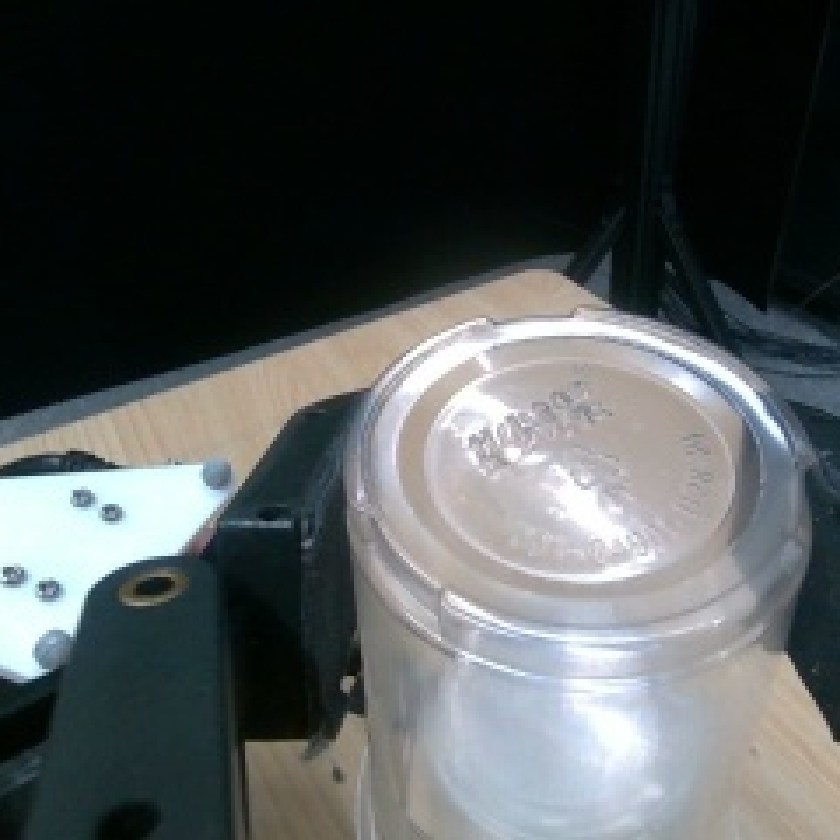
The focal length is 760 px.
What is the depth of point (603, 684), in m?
0.075
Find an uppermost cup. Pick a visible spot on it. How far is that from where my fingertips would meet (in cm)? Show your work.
Where the fingertips would meet: pixel (541, 463), depth ≈ 11.2 cm
Uppermost cup: pixel (579, 481), depth ≈ 8.6 cm
Forward = object depth − fingertip depth = 8.6 − 11.2 = -2.6 cm
Right of the fingertips ≈ 0.2 cm
Down from the fingertips ≈ 0.1 cm
Straight-line distance = √(forward² + right² + down²) = √((-2.6)² + 0.2² + 0.1²) = 2.6 cm
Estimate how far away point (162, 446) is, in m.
0.481
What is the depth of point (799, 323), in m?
1.630
